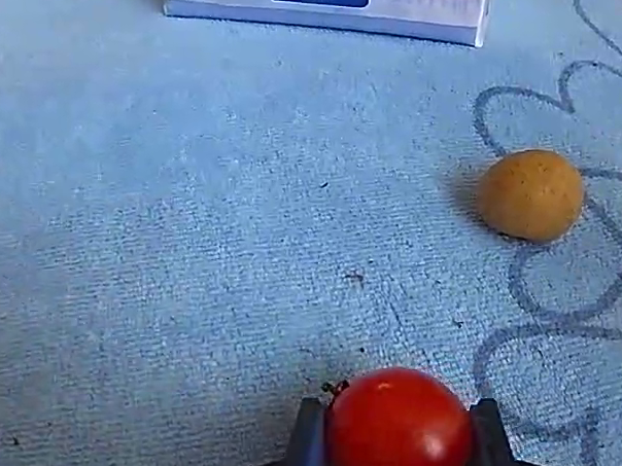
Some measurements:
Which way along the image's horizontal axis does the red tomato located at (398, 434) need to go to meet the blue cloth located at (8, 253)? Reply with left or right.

left

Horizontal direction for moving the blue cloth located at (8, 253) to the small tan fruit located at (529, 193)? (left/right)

right

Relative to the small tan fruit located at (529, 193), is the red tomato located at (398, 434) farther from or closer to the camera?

closer

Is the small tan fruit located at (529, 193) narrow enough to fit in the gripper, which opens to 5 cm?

yes

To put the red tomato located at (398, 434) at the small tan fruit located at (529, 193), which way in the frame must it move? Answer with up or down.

up

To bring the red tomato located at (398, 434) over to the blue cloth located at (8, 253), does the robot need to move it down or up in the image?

up

